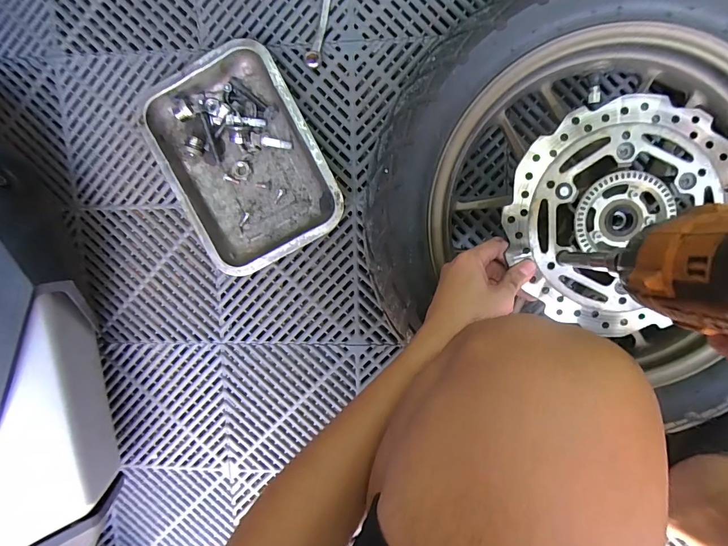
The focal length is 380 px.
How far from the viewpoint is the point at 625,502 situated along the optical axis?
0.155 meters

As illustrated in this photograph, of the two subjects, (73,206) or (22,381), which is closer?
(22,381)

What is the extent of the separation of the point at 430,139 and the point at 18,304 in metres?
0.445

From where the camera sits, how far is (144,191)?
1.708 ft

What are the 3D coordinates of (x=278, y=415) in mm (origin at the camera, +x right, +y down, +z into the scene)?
(-125, 210, 555)

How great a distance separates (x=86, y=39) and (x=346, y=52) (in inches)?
13.29

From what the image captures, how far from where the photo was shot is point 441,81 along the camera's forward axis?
37.4cm

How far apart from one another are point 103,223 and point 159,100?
189 mm

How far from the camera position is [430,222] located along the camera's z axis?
40.7 cm

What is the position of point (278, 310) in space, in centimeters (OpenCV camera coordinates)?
(-12.2, 5.3, 53.6)

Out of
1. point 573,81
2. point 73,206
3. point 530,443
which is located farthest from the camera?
point 73,206

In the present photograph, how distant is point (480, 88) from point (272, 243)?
31.0 centimetres

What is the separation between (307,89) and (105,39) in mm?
266

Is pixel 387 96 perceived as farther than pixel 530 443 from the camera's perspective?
Yes

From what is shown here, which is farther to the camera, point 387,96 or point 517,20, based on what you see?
point 387,96

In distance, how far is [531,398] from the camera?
0.551ft

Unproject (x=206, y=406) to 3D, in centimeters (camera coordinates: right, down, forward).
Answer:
(-23.6, 20.0, 56.3)

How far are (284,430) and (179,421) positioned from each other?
161 mm

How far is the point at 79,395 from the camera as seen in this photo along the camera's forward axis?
1.402 feet

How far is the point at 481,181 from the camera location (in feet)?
1.604

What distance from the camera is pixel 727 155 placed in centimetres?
36.0

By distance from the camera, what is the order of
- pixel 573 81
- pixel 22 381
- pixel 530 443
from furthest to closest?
pixel 573 81 → pixel 22 381 → pixel 530 443

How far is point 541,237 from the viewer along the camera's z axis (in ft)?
1.259
